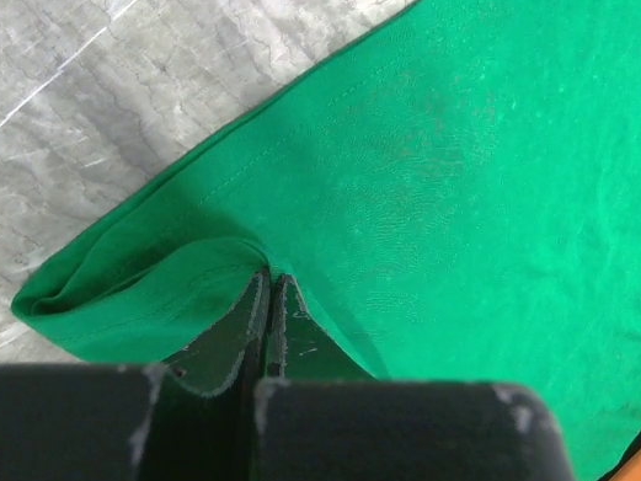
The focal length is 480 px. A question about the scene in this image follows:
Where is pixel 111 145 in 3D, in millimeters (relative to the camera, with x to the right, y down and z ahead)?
(-64, -29, 143)

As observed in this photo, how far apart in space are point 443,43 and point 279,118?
75 millimetres

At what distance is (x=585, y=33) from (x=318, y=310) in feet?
0.59

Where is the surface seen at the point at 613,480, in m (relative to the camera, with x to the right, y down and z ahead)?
(0.344, 0.282, 0.586)

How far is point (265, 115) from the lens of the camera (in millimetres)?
161

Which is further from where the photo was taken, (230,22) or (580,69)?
(580,69)

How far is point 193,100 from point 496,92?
13.7 cm

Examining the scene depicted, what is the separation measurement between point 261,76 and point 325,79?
2.4cm

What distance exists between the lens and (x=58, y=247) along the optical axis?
150 mm

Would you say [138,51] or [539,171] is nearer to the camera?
[138,51]

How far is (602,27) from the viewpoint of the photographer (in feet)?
0.76

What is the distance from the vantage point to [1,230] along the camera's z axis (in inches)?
5.45

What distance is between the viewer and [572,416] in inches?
17.52

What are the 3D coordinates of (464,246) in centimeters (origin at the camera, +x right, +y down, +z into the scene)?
(7.5, 0.3, 25.6)

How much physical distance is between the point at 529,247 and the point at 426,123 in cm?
12.7

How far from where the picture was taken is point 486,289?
285 mm

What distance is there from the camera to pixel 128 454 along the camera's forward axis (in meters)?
0.03

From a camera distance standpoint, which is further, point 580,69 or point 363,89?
point 580,69

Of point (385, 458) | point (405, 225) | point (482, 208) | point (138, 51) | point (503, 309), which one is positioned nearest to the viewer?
point (385, 458)

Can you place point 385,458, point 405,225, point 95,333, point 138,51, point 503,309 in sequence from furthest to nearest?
point 503,309 → point 405,225 → point 95,333 → point 138,51 → point 385,458

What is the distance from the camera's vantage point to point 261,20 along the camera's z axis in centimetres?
14.9

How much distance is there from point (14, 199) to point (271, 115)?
8.4cm

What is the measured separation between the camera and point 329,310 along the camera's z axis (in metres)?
0.23
